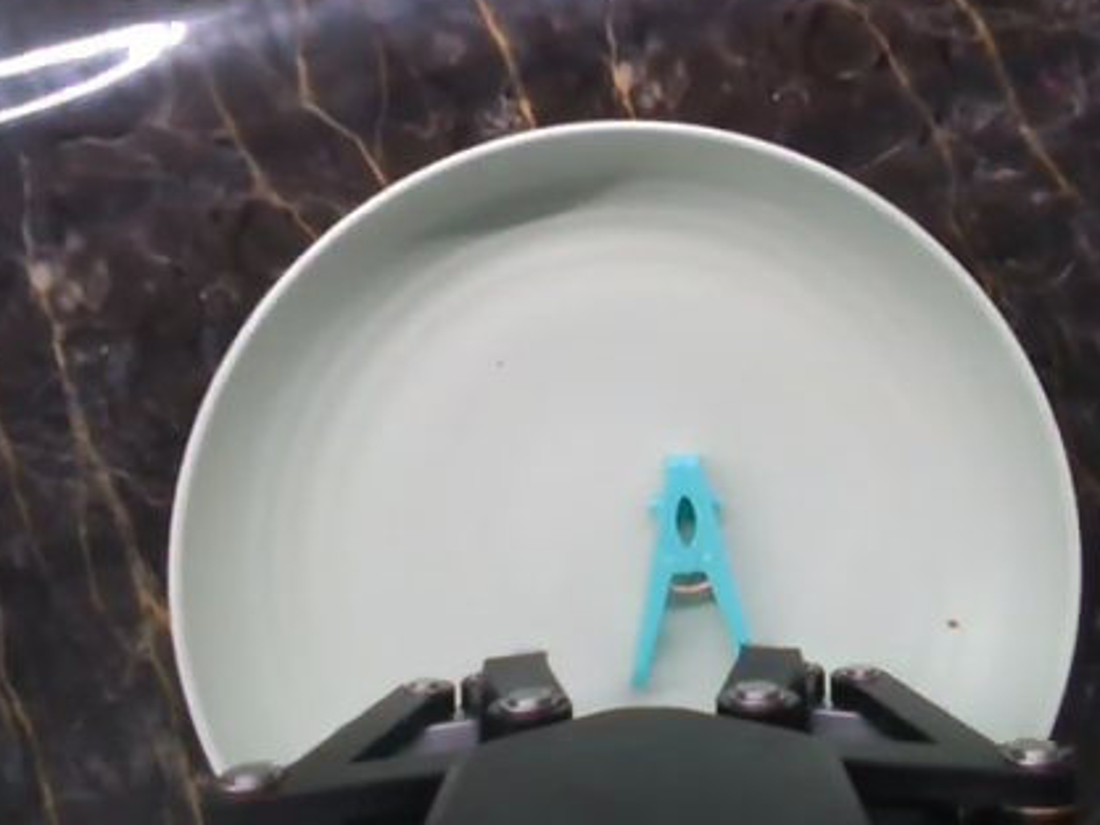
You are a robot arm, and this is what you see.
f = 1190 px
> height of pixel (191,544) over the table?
2.7 centimetres
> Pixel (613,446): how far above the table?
0.0 centimetres
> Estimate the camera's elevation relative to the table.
28.9 centimetres
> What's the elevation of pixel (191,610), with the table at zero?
2.7 centimetres
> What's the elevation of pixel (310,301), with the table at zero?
2.3 centimetres
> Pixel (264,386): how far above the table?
2.1 centimetres
